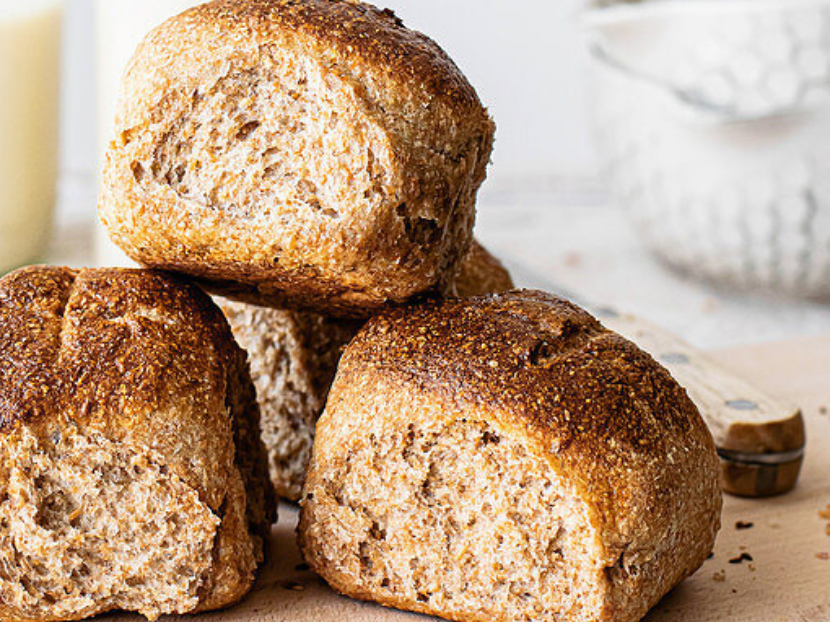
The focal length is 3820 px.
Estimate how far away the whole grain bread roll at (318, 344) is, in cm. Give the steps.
Opposite edges: (248, 368), (514, 285)
Real size: about 6.4 cm
Apparent size = sqrt((514 - 248)^2 + (368 - 285)^2) = 279 px
Depth = focal length * real size / apparent size = 3820 * 6.4 / 279 = 87.6 cm
